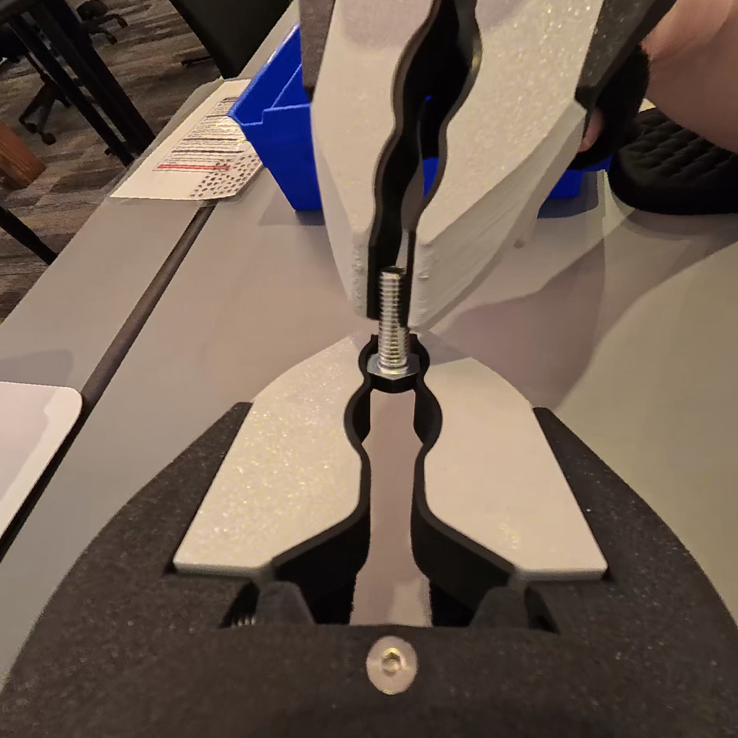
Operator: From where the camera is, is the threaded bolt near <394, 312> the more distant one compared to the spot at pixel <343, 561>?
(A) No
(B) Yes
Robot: B
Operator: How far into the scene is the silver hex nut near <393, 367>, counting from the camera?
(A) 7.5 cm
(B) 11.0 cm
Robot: B
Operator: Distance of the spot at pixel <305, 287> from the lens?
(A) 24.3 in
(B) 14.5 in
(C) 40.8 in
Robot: B
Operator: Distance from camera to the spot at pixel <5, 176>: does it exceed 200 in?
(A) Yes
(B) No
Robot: B
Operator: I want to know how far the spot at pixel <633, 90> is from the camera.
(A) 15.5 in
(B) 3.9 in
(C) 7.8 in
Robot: B
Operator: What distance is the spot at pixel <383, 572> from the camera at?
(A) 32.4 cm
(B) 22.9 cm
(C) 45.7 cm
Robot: B
